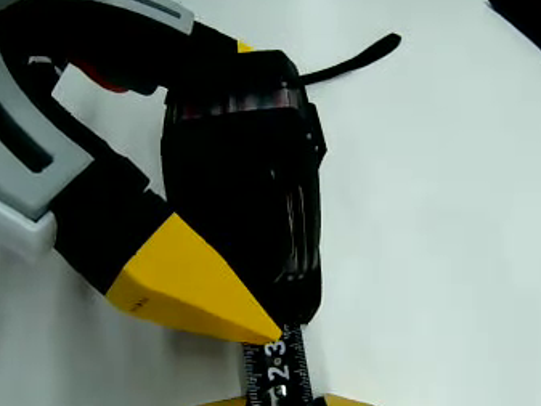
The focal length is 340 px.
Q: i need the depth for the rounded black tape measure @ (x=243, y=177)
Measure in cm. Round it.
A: Depth: 10 centimetres.
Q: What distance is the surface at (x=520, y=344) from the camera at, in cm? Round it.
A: Somewhere near 12 centimetres.
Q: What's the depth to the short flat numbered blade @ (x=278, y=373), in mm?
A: Depth: 103 millimetres.
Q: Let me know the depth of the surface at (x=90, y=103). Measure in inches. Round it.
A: 10 inches, roughly.
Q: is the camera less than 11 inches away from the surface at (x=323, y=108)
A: Yes.
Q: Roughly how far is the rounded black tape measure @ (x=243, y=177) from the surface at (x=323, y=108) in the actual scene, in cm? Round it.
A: About 14 centimetres apart.
